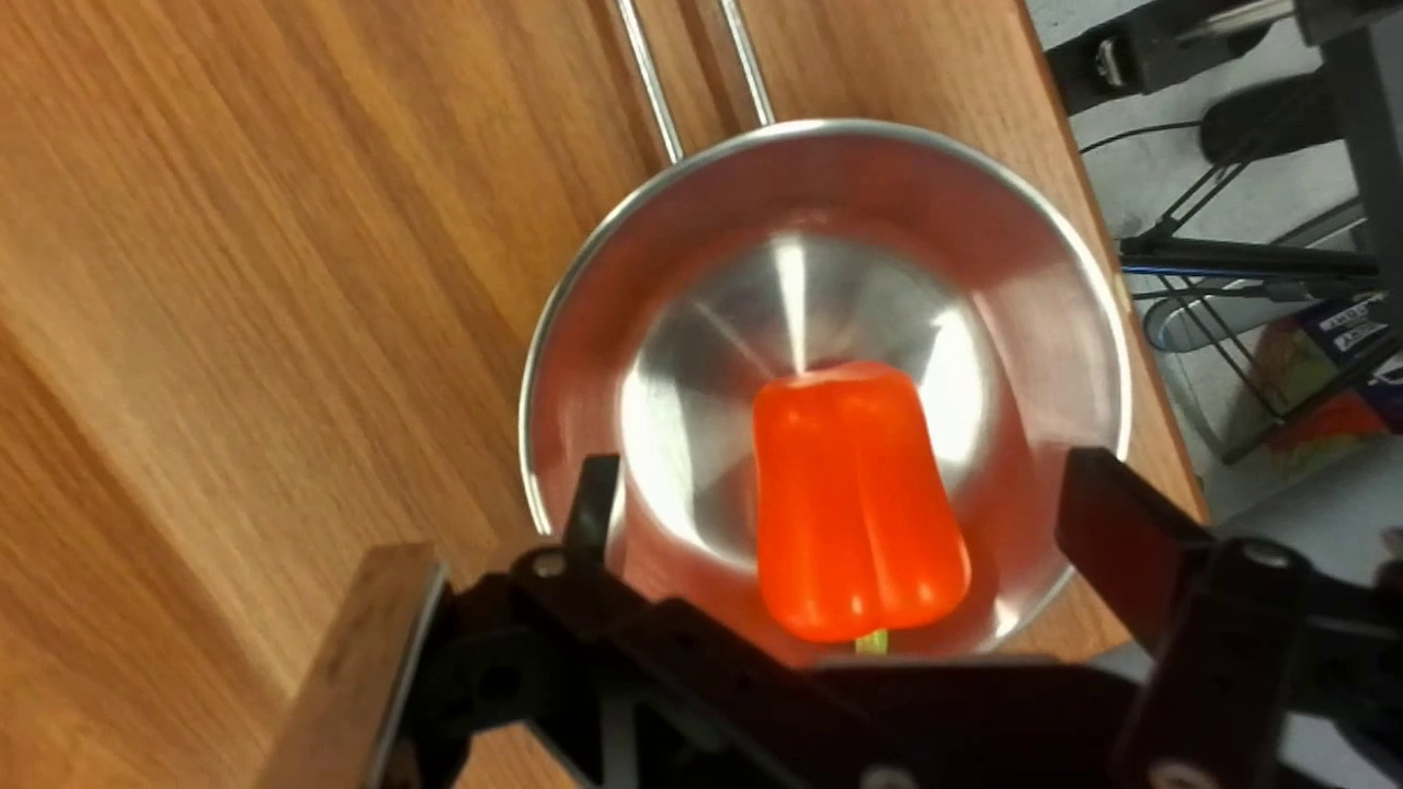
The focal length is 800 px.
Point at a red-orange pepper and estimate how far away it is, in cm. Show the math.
Position in the image: (864, 557)
Edges: (818, 371), (877, 629)
Span in pixels = sqrt((877 - 818)^2 + (629 - 371)^2) = 265 px
True span ≈ 5.7 cm
Depth = focal length * true span / span in pixels = 800 * 5.7 / 265 = 17.2 cm
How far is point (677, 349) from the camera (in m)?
0.201
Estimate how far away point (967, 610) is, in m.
0.195
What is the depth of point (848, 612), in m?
0.172
